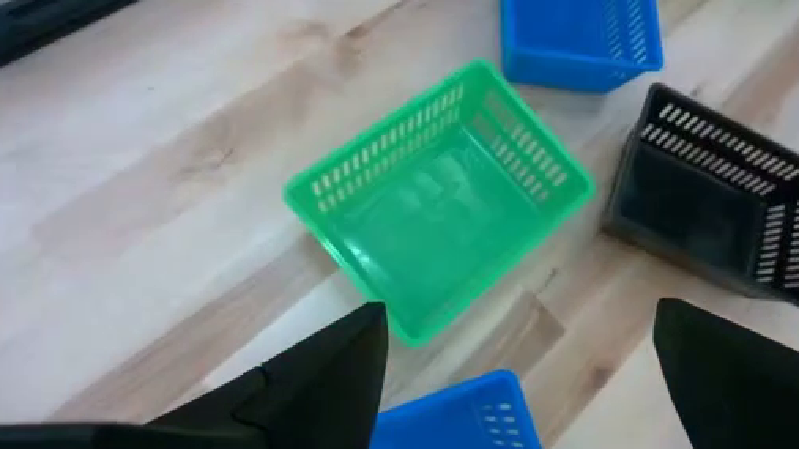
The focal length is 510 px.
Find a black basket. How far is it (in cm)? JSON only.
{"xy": [719, 199], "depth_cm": 41.2}
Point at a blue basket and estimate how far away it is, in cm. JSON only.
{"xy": [580, 14], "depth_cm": 42.8}
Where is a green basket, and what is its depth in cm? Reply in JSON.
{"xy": [429, 204], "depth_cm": 35.0}
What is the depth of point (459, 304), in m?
0.299
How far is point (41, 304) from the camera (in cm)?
28.2
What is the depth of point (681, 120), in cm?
37.5
